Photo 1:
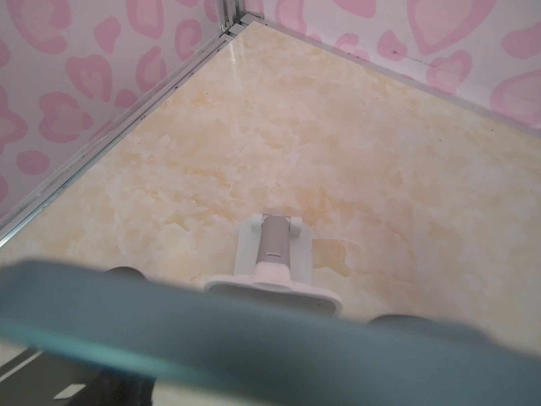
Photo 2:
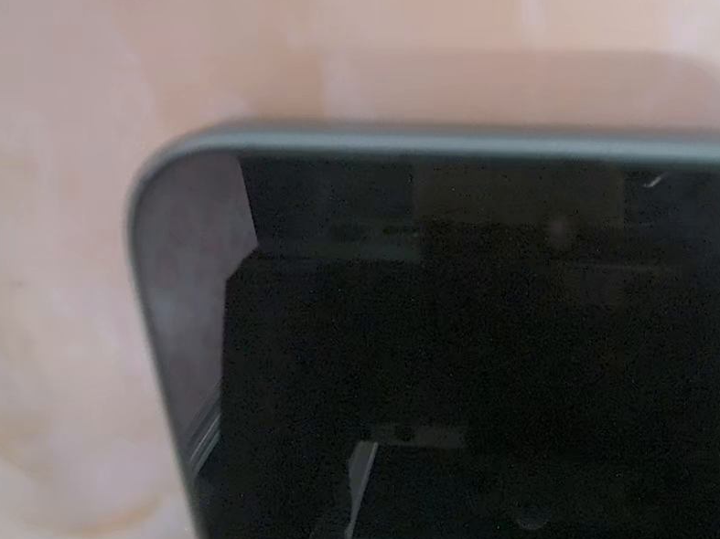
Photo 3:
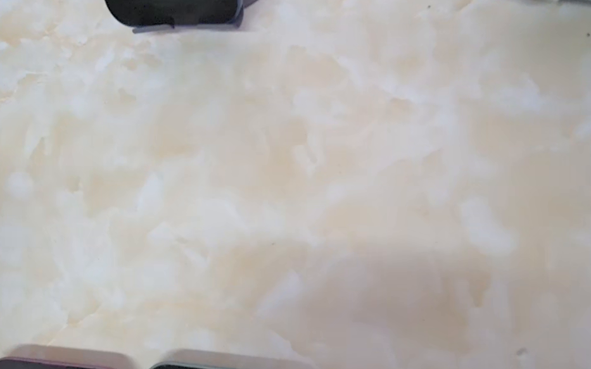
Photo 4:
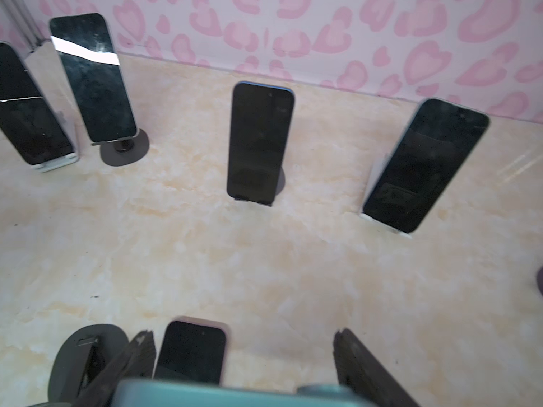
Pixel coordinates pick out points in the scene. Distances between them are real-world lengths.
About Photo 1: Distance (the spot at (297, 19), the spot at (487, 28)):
22.2 centimeters.
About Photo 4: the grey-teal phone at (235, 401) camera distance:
5.8 centimeters.
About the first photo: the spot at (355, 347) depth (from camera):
7.0 centimeters.
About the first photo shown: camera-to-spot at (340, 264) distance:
20.7 centimeters.
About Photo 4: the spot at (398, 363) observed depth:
28.3 centimeters.
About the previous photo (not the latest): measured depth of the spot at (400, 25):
22.8 centimeters.
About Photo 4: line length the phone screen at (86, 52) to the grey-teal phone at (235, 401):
40.1 centimeters.
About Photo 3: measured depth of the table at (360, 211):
19.3 centimeters.
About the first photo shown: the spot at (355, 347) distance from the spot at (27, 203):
41.1 centimeters.
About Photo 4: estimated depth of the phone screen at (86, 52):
28.9 centimeters.
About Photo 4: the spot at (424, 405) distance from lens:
26.7 centimeters.
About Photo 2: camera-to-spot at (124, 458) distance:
8.4 centimeters.
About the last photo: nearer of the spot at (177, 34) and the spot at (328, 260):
The spot at (328, 260).
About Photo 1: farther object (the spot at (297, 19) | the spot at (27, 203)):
The spot at (297, 19).
